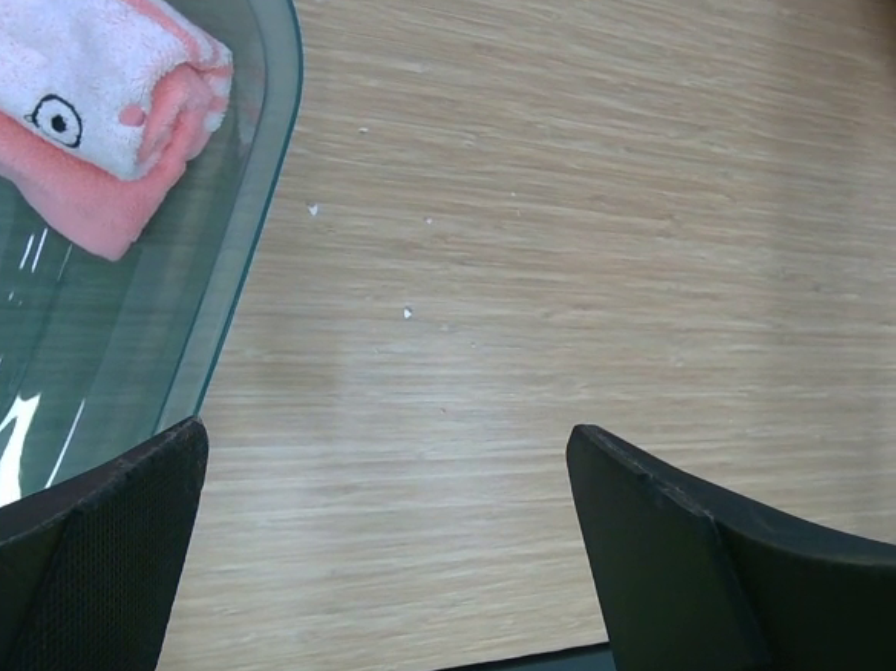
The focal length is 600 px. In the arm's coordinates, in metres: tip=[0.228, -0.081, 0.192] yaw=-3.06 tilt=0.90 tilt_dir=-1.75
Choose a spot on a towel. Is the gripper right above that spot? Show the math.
Towel: at (104, 72)
Where the gripper would land: (290, 389)
Offset right in the image ≈ -0.080 m
Offset up in the image ≈ 0.125 m
Image right, in the arm's axes = (cos(yaw), sin(yaw)) = (cos(-3.06), sin(-3.06)) = (-0.997, -0.082)
Image up, in the arm's axes = (-sin(yaw), cos(yaw)) = (0.082, -0.997)
Move = offset right × image right + offset up × image up = -0.080 × (-0.997, -0.082) + 0.125 × (0.082, -0.997) = (0.090, -0.118) m
Target = tip + move = (0.228, -0.081) + (0.090, -0.118) = (0.318, -0.199) m
Length of the move = √(0.090² + (-0.118)²) = 0.148 m
Lined up (within 0.02 m)? 0.148 ≥ 0.02, so no
